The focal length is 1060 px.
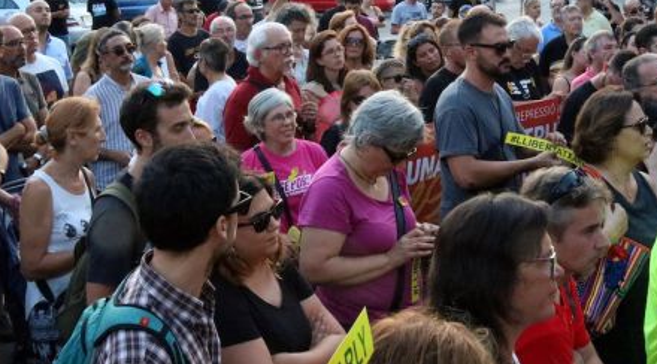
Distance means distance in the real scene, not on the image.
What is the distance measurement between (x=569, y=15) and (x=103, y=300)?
932 centimetres

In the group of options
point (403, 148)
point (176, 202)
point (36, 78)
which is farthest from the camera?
point (36, 78)

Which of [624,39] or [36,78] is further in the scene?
[624,39]

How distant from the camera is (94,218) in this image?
4019 millimetres

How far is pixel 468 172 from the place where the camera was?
5351 millimetres

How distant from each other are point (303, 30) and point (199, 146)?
22.2ft

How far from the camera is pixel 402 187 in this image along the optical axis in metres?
5.22

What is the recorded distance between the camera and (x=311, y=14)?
32.6 ft

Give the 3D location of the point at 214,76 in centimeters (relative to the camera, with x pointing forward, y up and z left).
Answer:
(821, 81, 88)

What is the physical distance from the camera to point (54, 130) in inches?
204

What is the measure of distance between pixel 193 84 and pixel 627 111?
5.95m

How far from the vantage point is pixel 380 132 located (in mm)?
4309

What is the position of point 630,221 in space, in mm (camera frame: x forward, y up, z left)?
(4554, -171, -1306)

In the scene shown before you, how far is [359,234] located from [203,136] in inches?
51.9

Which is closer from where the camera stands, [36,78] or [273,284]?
[273,284]

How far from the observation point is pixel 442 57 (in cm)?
824

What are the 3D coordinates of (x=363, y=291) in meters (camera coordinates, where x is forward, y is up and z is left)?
(4.34, -0.45, -0.14)

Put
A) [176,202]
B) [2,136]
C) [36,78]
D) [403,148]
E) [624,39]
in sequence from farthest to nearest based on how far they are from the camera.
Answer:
[624,39]
[36,78]
[2,136]
[403,148]
[176,202]

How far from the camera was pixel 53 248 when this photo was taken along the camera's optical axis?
518 cm

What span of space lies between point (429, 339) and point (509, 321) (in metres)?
0.63

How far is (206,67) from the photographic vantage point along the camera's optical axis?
814 cm

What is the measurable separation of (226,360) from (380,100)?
5.29 feet
